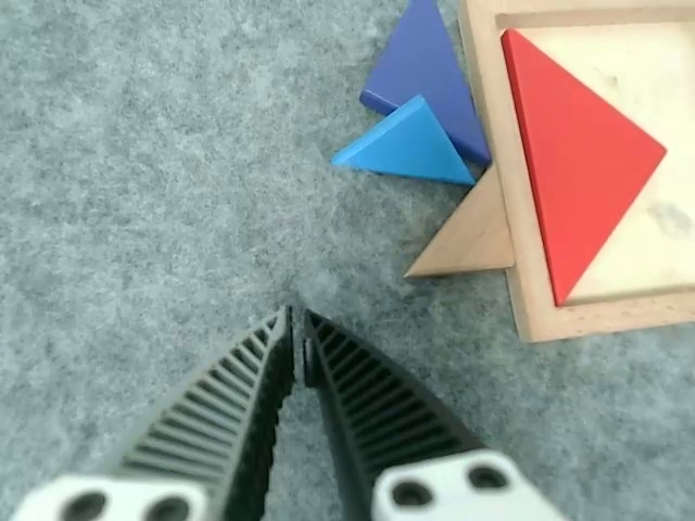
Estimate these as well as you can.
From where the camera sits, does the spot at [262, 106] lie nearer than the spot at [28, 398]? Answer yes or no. No.
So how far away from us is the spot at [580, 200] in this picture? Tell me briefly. It's about 15.7cm away.
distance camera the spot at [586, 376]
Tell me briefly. The spot at [586, 376] sits about 14.8cm away.
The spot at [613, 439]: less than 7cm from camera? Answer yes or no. No.
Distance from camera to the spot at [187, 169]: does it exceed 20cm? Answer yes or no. No.
